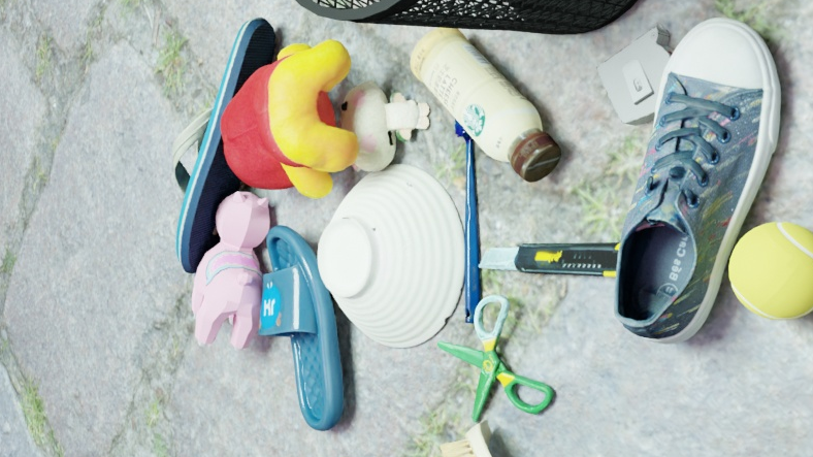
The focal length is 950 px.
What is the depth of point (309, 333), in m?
0.92
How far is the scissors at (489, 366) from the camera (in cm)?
81.6
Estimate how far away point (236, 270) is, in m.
0.98
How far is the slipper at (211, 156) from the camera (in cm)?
102.4
